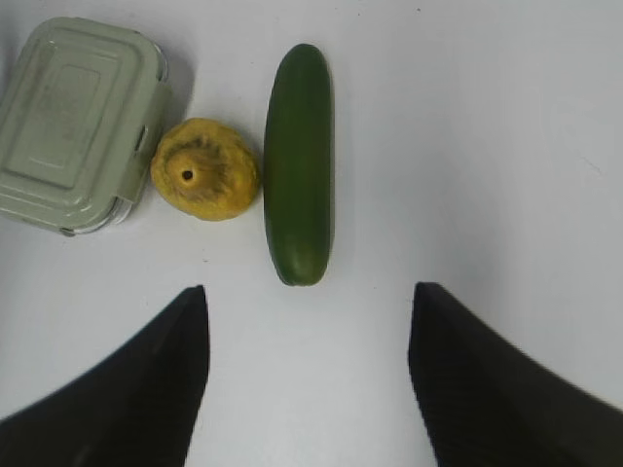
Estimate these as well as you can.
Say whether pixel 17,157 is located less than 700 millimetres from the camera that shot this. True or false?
True.
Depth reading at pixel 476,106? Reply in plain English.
The distance from the camera to pixel 476,106 is 368 millimetres.
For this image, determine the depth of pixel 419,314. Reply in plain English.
The distance between the lens and pixel 419,314 is 112 millimetres.
